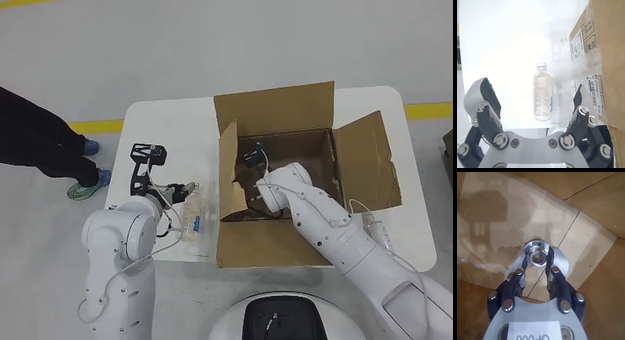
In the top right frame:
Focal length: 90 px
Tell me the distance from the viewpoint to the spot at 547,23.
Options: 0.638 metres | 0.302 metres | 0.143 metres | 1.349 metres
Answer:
0.302 metres
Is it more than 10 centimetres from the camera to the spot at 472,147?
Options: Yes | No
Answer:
No
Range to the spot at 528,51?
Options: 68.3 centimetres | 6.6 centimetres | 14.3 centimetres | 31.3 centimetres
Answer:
31.3 centimetres
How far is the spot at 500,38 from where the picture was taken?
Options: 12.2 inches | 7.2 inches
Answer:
12.2 inches
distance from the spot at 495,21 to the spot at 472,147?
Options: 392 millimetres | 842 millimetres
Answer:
392 millimetres
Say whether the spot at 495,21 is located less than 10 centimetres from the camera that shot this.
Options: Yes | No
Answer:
No
